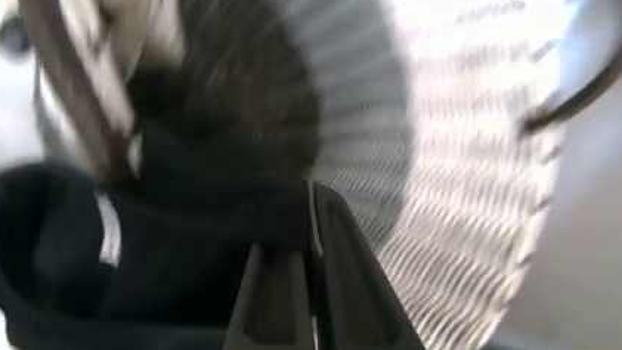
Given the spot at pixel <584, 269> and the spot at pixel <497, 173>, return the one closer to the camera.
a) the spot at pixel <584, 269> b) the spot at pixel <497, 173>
b
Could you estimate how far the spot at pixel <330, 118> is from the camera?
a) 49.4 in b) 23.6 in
b
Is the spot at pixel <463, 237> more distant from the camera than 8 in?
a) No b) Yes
b
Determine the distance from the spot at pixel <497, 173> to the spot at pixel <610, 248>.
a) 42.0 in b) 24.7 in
b
